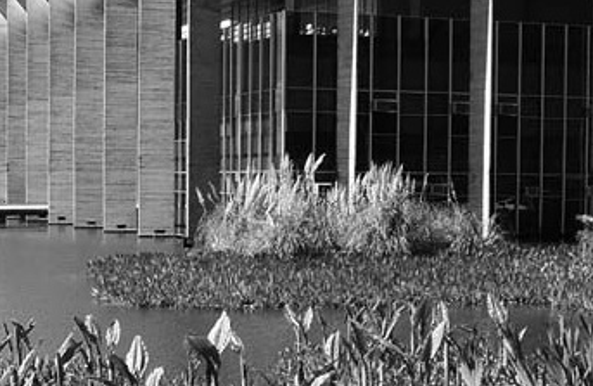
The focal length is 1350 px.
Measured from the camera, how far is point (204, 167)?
1348 inches

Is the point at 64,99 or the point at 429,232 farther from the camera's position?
the point at 64,99

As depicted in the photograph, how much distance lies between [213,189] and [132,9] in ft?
37.0

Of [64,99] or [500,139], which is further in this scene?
[64,99]

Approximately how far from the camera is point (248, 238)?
25.4 metres

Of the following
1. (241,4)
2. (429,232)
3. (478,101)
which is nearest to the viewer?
(429,232)

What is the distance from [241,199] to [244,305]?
724cm

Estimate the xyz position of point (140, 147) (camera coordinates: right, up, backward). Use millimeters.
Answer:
(-4537, 1312, -39142)

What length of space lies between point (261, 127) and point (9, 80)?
22163 millimetres

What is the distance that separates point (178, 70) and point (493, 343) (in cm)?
3007

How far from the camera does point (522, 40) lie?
40055 mm

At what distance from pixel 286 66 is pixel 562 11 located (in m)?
9.70

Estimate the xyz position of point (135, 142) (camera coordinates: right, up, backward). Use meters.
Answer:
(-5.27, 1.64, -43.96)

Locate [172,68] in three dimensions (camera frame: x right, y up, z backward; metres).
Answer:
(-3.59, 3.59, -38.80)

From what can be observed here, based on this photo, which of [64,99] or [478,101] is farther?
[64,99]

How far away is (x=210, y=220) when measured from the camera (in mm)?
27052

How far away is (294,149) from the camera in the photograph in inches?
1480

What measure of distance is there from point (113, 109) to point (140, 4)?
671 cm

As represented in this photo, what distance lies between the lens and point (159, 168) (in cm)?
3963

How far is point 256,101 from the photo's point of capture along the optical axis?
39264mm

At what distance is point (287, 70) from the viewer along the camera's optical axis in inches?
1478

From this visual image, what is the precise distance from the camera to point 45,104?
54638mm

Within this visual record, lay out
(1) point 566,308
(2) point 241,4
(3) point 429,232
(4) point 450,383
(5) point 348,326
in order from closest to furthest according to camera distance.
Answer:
(5) point 348,326 < (4) point 450,383 < (1) point 566,308 < (3) point 429,232 < (2) point 241,4
